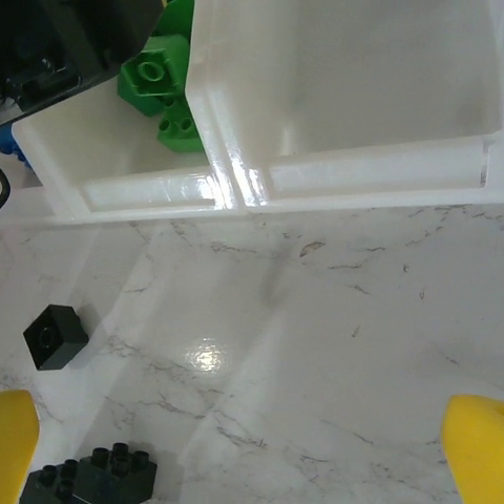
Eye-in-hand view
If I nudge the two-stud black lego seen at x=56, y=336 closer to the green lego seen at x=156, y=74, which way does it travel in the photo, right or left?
Right.
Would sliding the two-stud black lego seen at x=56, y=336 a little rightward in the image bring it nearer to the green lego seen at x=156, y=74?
Yes.
